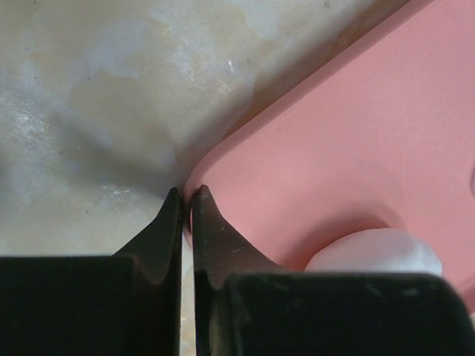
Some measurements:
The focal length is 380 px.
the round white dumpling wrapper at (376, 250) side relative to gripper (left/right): right
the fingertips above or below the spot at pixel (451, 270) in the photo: above
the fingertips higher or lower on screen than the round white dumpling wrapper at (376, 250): higher
